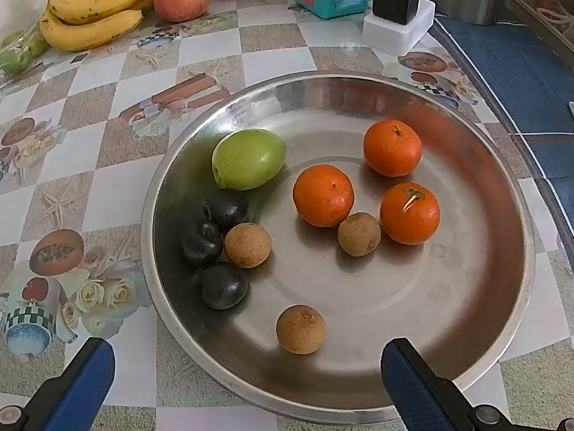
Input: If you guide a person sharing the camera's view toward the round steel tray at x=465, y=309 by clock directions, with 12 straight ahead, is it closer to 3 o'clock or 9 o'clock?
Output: 3 o'clock
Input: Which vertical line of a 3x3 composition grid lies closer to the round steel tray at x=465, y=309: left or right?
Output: Right
